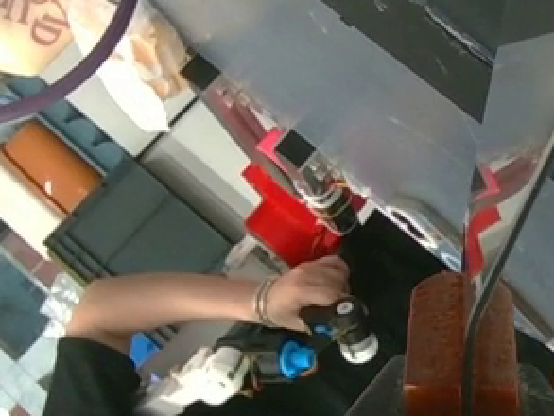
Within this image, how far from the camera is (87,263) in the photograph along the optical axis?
2.594 meters

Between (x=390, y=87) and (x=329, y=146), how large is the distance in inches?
11.80

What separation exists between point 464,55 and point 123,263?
232.8 cm

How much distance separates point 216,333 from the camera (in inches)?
40.44

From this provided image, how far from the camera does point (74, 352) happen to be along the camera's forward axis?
99.8cm

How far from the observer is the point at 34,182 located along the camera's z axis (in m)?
2.780

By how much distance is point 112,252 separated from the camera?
2.583 metres

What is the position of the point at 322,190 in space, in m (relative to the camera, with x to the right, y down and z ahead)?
(0.050, -0.018, 0.865)

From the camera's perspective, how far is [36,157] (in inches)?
111.43

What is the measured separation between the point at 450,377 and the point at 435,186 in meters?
0.437

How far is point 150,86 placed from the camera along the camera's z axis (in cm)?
80.9

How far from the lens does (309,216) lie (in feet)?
3.432

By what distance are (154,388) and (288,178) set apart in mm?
278

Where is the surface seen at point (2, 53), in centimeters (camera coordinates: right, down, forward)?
(-24.4, -14.0, 85.3)

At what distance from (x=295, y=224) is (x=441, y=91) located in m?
0.690

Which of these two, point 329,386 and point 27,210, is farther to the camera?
point 27,210

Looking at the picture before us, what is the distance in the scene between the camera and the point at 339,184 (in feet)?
2.866

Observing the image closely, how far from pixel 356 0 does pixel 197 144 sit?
2.347 meters

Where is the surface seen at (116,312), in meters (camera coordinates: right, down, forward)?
(-0.186, 0.128, 1.055)
